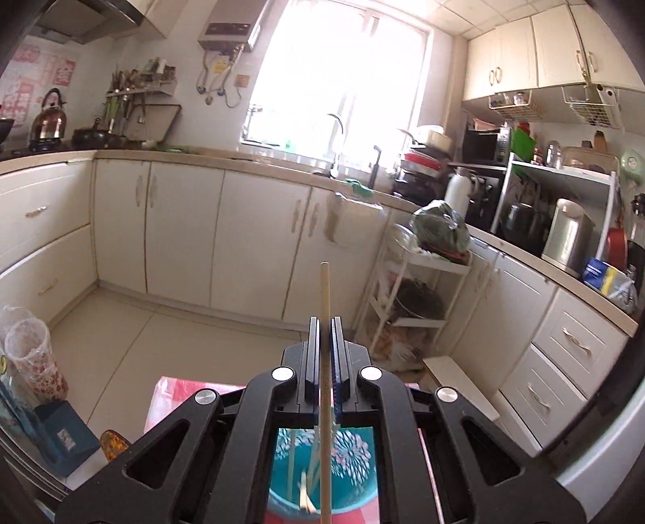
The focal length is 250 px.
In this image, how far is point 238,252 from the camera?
41.51 inches

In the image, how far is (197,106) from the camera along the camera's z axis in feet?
3.93

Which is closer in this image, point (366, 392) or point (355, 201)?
point (366, 392)

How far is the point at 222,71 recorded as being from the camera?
1124mm

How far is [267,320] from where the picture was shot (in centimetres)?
121.0

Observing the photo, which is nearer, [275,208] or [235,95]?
[275,208]

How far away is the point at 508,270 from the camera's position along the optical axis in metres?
0.76

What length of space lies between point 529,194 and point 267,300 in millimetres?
1566

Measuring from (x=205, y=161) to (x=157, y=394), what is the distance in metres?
0.89

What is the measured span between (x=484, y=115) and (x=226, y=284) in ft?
6.46

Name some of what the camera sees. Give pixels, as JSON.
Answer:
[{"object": "single wooden chopstick", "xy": [324, 298]}, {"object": "turquoise cut-out basket", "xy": [355, 463]}]

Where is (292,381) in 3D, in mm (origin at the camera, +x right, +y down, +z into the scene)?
(-9, 39, 73)

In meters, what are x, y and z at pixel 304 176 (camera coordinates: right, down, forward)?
(-0.066, -0.350, 0.974)

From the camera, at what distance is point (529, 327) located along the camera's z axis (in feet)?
2.02

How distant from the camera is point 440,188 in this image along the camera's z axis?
1.34 meters

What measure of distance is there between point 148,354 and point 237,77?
159.8 centimetres

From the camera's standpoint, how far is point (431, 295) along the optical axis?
1.12m

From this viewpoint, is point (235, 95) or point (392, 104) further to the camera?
point (392, 104)
